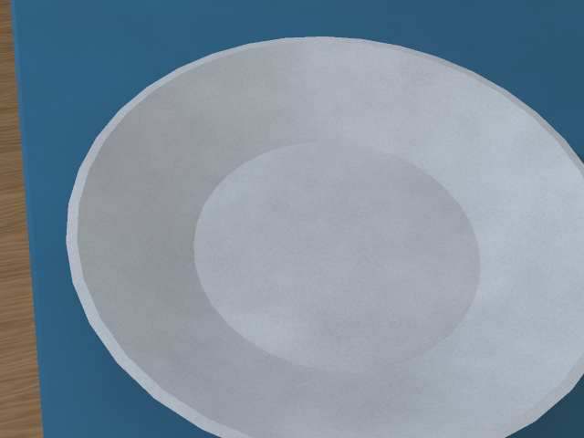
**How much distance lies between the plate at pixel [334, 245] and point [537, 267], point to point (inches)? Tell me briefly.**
Straight line: 2.5in.

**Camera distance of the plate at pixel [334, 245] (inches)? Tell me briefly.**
Estimated at 9.5in.

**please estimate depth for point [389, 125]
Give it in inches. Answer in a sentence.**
That's 10.7in.

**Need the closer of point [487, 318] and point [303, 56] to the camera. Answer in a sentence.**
It's point [487, 318].

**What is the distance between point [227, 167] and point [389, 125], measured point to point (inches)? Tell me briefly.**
Close to 2.4in.

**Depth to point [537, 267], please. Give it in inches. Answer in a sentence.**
Point [537, 267] sits about 9.0in away.

